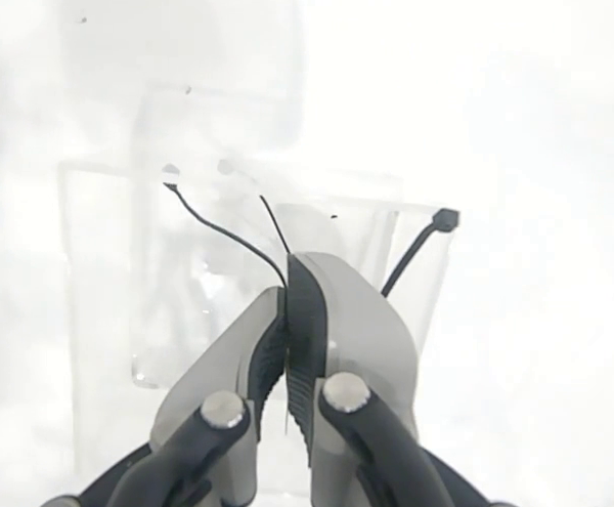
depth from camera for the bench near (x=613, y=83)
14.3 cm
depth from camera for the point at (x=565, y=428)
18.1 cm
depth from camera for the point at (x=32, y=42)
13.0 cm
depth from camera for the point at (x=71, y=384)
16.5 cm
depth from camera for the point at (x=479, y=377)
17.2 cm
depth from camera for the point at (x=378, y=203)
15.0 cm
